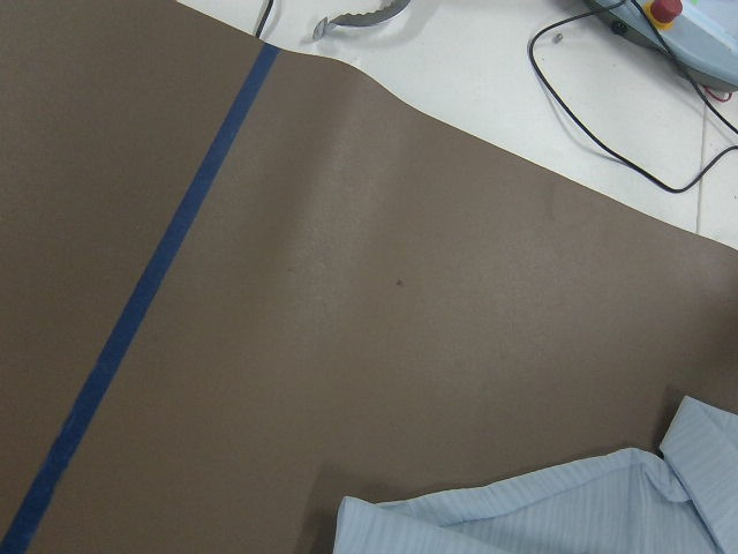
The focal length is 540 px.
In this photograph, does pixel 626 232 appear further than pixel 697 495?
Yes

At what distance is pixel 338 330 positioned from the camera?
0.926ft

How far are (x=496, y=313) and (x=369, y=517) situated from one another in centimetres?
13.2

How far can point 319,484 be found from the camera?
255 millimetres

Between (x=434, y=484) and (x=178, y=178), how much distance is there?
20.7cm

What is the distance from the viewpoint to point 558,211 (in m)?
0.346

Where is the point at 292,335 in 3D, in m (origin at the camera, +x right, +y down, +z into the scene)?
(-0.040, 0.028, 0.275)

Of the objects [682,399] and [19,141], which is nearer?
[19,141]

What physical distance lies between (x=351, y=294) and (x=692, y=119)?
0.479 metres

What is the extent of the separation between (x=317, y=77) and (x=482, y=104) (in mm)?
217

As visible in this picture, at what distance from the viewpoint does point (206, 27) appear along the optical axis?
32.2 cm

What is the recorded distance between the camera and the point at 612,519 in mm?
287

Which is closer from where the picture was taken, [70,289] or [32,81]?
[70,289]

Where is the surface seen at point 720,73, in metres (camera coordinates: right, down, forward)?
(0.367, -0.216, 0.557)

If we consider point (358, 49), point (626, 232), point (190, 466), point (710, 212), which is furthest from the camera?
point (710, 212)

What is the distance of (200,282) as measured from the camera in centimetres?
27.1

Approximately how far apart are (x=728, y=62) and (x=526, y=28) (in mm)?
221

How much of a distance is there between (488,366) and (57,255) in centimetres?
22.8

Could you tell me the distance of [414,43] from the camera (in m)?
0.497

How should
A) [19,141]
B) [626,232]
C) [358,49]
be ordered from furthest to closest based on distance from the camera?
[358,49]
[626,232]
[19,141]

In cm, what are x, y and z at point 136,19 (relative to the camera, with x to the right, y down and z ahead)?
(-13.6, -15.2, 31.1)

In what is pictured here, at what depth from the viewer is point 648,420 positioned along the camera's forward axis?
314 mm

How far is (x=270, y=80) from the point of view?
321mm
